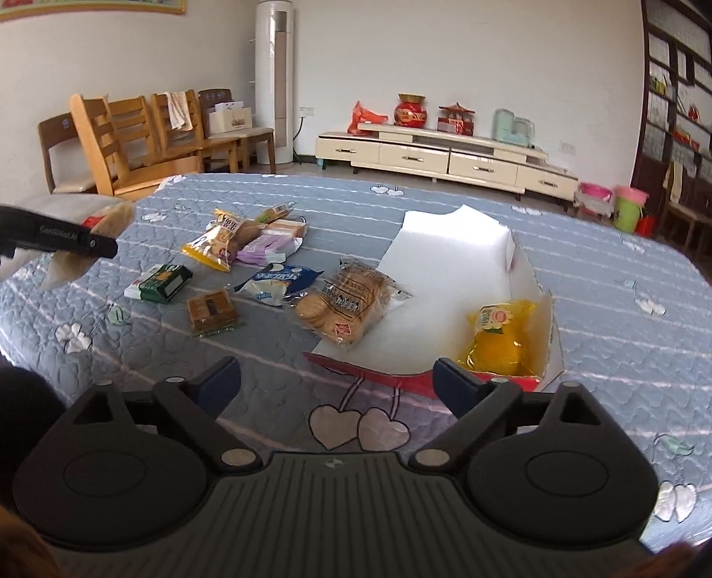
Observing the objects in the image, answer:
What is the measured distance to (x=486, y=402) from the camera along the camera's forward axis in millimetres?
80

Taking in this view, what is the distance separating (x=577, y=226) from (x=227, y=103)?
8.527 feet

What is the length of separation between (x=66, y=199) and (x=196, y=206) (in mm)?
812

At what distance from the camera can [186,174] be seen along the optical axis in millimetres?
784

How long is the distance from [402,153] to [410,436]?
262.5cm

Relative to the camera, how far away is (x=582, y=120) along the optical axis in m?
1.878

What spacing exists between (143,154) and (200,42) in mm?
1120

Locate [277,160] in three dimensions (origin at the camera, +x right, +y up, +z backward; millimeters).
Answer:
(-661, 1273, -2967)

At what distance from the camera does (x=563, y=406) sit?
0.230 ft

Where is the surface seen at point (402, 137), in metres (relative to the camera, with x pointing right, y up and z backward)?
(0.454, 1.284, -2.514)

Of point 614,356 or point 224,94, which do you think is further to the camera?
point 224,94

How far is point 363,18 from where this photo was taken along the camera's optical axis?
2.158m

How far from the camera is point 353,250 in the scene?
0.406 meters

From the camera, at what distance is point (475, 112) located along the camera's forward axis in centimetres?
223.2

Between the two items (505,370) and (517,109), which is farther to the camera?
(517,109)

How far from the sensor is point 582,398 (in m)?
0.073

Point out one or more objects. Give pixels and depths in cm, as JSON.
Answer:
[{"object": "green packet", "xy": [160, 282], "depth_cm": 30.8}, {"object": "white open box", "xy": [445, 249], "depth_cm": 41.7}, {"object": "yellow packet", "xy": [498, 338], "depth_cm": 23.4}, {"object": "brown cracker pack", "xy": [211, 309], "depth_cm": 28.6}, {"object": "blue-and-white packet", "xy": [276, 282], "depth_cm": 33.0}, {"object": "yellow bag", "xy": [218, 242], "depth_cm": 36.7}]

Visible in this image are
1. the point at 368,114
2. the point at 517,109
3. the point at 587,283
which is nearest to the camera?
the point at 587,283
